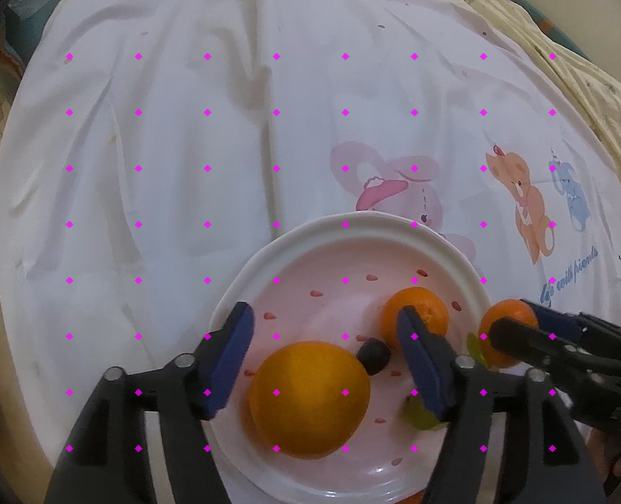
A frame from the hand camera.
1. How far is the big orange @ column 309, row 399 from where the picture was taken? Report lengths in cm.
9.9 cm
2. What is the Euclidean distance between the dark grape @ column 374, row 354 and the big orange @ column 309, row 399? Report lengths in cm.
6.7 cm
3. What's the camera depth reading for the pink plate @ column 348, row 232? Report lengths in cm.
15.8 cm
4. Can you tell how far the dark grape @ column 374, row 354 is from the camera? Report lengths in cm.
15.2 cm
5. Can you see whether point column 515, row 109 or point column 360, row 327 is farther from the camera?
point column 515, row 109
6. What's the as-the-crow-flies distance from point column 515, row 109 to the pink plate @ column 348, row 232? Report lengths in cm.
36.8 cm
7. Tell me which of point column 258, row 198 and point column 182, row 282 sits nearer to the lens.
point column 182, row 282
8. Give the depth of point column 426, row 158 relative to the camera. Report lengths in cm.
20.5 cm
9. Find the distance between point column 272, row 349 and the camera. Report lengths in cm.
14.7 cm
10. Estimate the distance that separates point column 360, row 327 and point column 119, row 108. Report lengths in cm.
25.4 cm
